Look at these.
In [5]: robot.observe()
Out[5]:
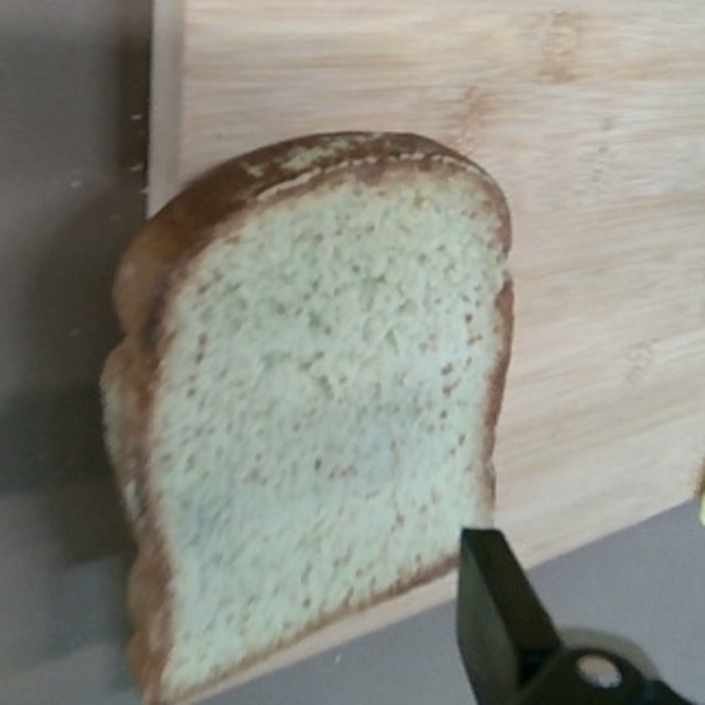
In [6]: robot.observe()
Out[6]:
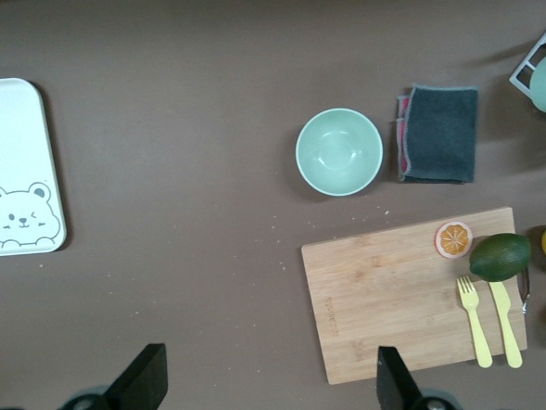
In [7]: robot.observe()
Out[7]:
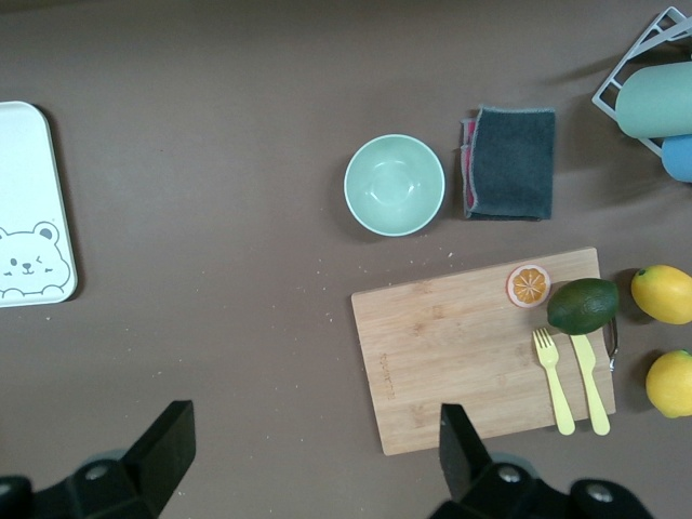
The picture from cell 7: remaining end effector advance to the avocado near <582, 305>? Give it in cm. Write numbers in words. Thirty-three centimetres.
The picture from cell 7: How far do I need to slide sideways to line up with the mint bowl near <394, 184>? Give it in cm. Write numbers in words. Seven centimetres to the right.
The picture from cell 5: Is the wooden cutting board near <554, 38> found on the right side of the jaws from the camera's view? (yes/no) Yes.
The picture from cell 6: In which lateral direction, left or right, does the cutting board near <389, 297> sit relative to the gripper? Right.
